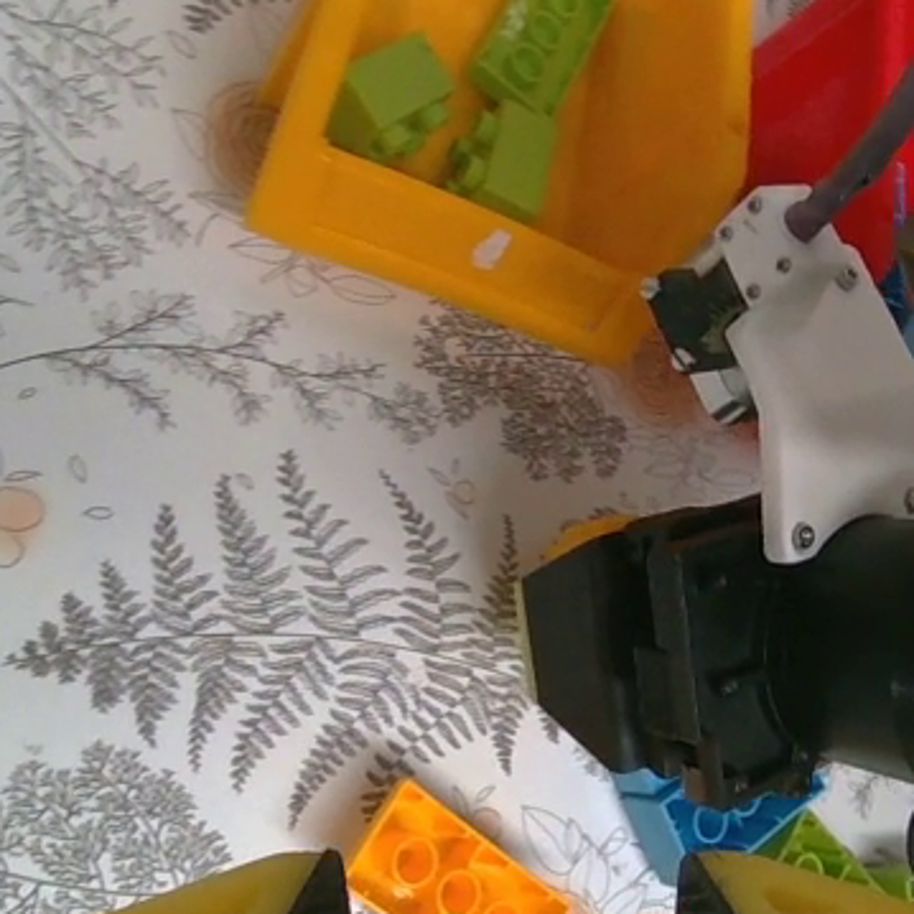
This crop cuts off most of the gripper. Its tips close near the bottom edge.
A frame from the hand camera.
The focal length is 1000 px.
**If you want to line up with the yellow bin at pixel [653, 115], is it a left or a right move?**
From what I can see, right.

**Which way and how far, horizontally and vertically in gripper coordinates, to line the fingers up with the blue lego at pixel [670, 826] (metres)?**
Aligning the claw with the blue lego at pixel [670, 826] in gripper coordinates takes 0.050 m right and 0.136 m down.

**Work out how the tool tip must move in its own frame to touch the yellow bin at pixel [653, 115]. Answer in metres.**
Shift 0.046 m right, 0.056 m up and 0.260 m forward.

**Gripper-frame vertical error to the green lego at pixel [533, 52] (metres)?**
In the gripper's frame, the vertical correction needed to align with the green lego at pixel [533, 52] is 0.073 m up.

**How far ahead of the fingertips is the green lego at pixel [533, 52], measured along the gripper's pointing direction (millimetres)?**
I'd say 290 mm.

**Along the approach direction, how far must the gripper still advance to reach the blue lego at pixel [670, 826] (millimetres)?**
Approx. 160 mm.

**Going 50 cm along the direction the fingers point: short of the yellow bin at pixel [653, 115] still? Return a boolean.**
False

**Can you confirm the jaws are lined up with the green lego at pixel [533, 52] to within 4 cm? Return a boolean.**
False

